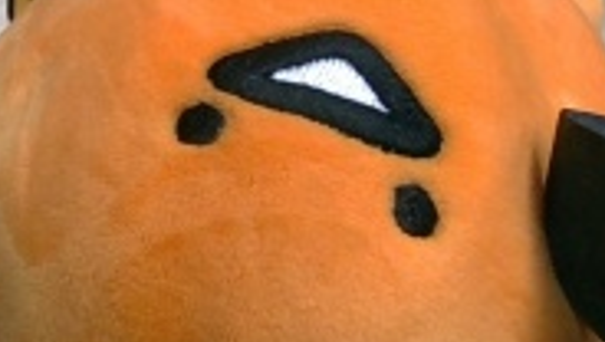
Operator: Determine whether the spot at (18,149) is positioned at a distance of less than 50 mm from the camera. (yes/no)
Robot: No.
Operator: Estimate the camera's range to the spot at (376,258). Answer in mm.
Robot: 84 mm.
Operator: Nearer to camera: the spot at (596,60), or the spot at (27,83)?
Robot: The spot at (27,83).
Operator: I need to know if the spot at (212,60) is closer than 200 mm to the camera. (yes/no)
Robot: Yes.
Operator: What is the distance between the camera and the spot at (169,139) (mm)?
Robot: 84 mm.
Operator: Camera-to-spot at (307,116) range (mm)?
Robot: 87 mm.
